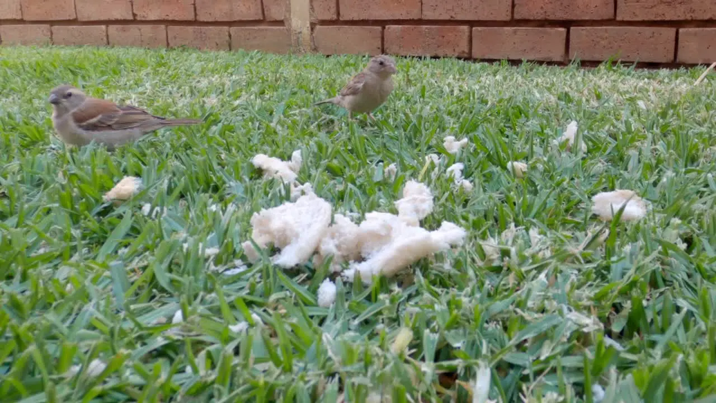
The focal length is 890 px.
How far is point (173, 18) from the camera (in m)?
2.058
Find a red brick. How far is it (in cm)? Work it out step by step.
Location: (623, 43)
Opposite edges: (569, 42), (675, 43)
Apparent size = √((675 − 569)² + (43 − 42)²) = 106 px
Actual size ≈ 19.1 cm
Depth = focal length × actual size ÷ apparent size = 890 × 19.1 ÷ 106 = 160.4 cm
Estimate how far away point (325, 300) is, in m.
0.686
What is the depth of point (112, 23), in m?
2.166
